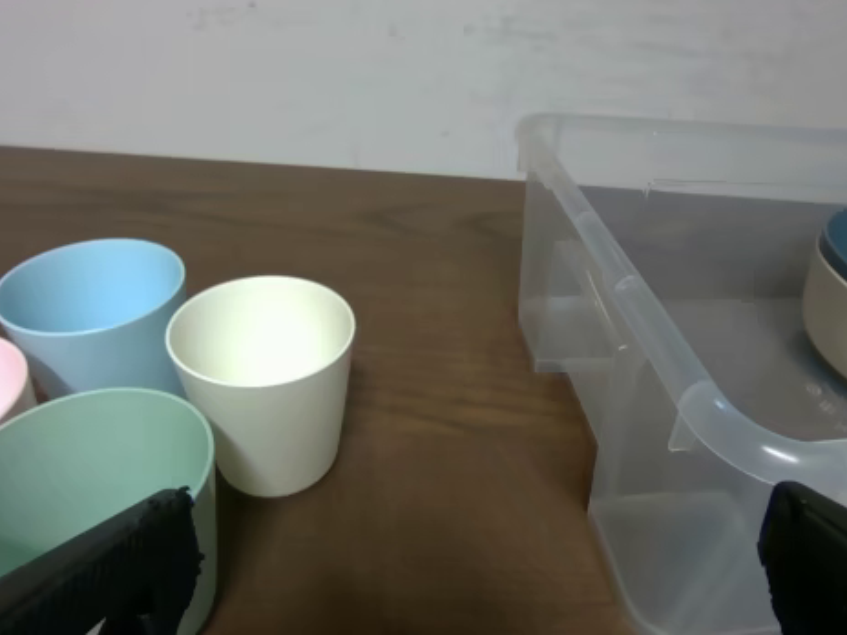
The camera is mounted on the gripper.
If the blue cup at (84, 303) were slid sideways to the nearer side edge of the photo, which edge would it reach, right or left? left
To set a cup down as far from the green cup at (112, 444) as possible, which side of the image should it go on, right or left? right
